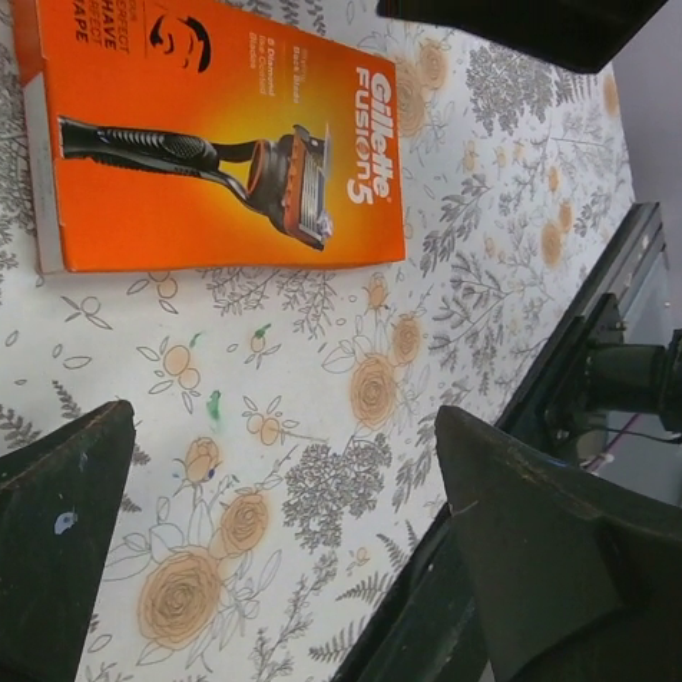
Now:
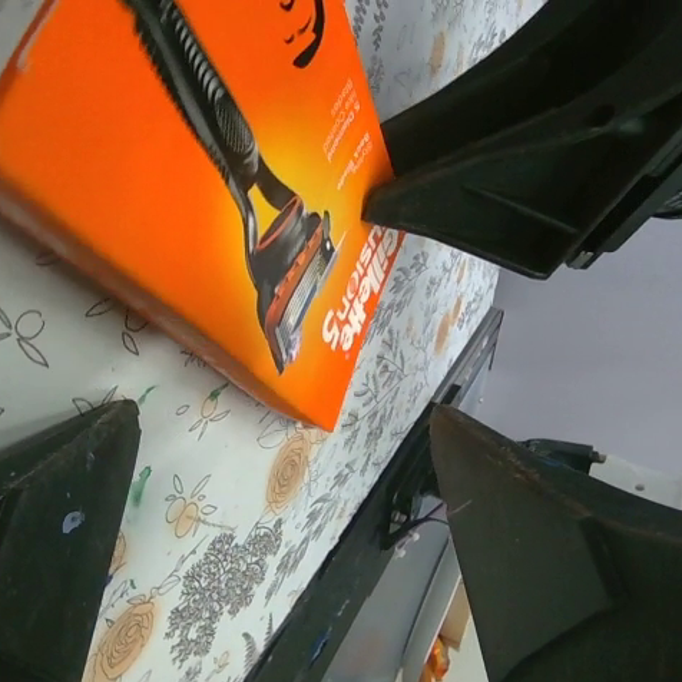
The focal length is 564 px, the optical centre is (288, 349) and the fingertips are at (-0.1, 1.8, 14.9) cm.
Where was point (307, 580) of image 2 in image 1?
[447, 494]
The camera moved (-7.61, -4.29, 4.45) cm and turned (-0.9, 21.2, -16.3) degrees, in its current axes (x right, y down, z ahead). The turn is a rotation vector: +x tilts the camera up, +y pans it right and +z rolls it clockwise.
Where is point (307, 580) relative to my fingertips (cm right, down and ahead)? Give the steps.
Same point in image 1: (447, 494)
Lens distortion: small
Corrected for the turn = (447, 494) rotated by (0.9, -21.2, 16.3) degrees = (192, 490)
Parallax in x = 192 − 307 = -115 px
Pixels from centre = 192 − 288 = -96 px
Depth = (focal length × move right − pixels from centre × move ahead) / parallax = (564 × (-7.61) − (-96) × 4.45) / (-115) = (-4292.04 − (-427.2)) / (-115) = -3864.84 / (-115) = 33.6 cm
Right of the camera = (x − centre x) × depth / focal length = (307 − 288) × 33.6 / 564 = 1.1 cm
Down from the camera = (y − centre y) × depth / focal length = (580 − 349) × 33.6 / 564 = 13.8 cm
From the fingertips = (right, down, depth) − fingertips = (1.1, 13.8, 33.6) − (-0.1, 1.8, 14.9) = (1.2, 12.0, 18.7) cm
Would the fingertips close on that exact spot? no
